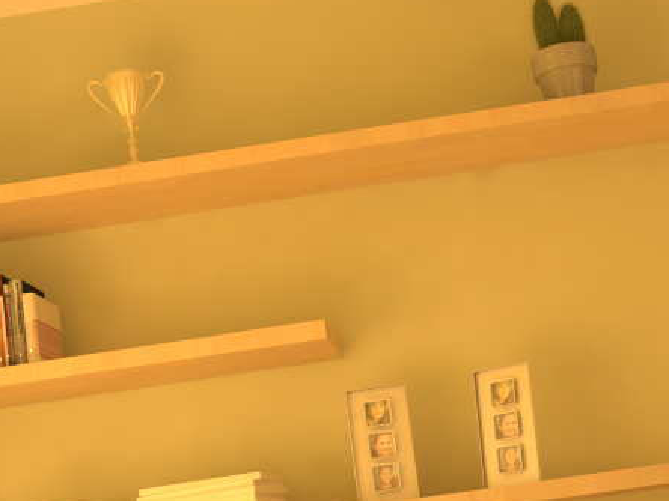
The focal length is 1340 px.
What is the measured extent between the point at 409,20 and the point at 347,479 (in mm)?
1110

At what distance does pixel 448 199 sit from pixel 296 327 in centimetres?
56

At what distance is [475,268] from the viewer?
3.11 metres

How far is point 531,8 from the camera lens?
3235 mm

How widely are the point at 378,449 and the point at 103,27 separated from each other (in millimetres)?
1265

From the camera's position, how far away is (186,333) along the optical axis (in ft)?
10.4

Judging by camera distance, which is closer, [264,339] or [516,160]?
[264,339]

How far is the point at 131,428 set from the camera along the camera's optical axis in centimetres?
312

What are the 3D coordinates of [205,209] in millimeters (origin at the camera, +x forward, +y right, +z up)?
(3205, -304, 94)

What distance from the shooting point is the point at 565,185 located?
313 centimetres

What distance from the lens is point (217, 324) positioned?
3.15 metres

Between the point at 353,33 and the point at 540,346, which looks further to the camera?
the point at 353,33

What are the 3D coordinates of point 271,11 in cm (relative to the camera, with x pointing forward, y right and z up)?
(331, -15, 58)

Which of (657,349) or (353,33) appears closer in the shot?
(657,349)

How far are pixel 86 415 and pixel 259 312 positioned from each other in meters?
0.47

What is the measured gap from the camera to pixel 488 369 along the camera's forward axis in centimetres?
288

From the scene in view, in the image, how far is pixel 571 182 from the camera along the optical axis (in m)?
3.13

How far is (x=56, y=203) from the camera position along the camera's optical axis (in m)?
3.02

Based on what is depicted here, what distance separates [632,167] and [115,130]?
1.24 metres

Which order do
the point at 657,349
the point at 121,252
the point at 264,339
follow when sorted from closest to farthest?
the point at 264,339 → the point at 657,349 → the point at 121,252

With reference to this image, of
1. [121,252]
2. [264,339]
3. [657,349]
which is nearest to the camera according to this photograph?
[264,339]

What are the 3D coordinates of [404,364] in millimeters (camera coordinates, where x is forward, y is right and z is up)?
(3076, 162, -265)

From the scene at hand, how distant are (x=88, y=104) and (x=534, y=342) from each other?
1.22m
